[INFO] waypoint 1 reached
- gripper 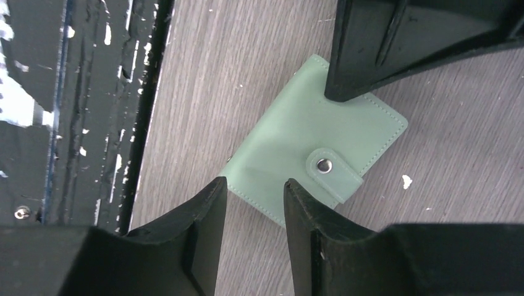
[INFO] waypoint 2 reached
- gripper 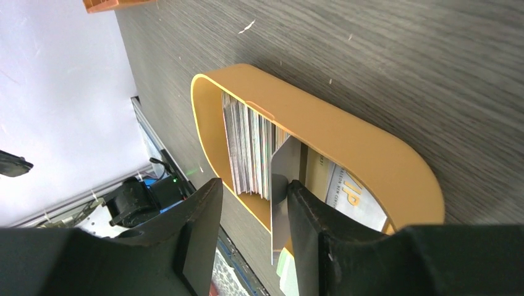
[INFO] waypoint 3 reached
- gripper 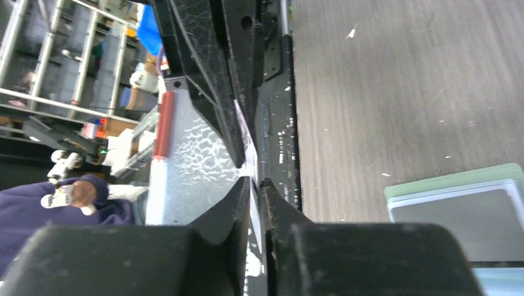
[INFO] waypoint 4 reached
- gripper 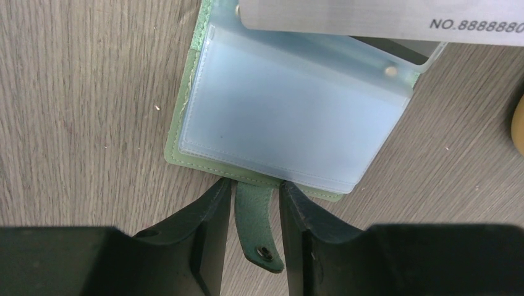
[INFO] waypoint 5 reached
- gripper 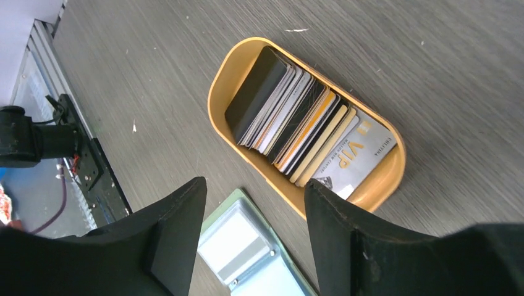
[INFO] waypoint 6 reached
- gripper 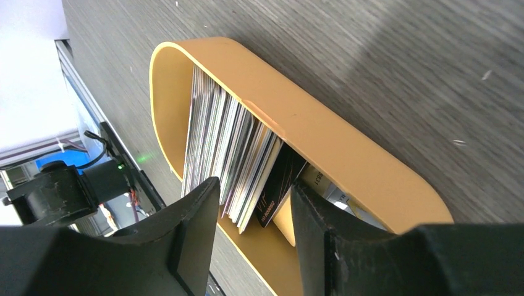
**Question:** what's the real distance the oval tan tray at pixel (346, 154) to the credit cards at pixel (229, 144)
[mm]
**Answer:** around 69 mm

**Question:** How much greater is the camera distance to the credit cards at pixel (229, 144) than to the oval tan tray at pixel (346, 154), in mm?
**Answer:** around 45 mm

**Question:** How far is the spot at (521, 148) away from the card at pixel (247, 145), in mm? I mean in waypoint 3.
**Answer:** around 213 mm

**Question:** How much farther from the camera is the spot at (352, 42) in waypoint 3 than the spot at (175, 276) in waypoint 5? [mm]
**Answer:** 247 mm

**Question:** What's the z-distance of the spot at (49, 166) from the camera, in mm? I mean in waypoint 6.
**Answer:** around 378 mm

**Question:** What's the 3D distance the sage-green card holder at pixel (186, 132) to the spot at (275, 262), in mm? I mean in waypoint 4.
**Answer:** around 73 mm

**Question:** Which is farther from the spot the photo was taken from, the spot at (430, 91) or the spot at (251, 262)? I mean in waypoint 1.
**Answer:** the spot at (251, 262)

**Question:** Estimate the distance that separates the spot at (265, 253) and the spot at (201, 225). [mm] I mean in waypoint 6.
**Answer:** around 83 mm

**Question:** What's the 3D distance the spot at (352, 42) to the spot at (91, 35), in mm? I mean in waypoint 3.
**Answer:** around 4363 mm

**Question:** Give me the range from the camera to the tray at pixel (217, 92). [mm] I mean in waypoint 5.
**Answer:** around 275 mm

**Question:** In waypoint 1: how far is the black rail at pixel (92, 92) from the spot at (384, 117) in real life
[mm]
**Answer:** around 200 mm

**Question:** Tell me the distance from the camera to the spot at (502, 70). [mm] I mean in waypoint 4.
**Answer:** around 133 mm

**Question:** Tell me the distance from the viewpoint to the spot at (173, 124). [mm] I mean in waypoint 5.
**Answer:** around 370 mm

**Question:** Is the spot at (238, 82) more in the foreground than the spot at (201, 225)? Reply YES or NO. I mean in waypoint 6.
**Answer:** NO

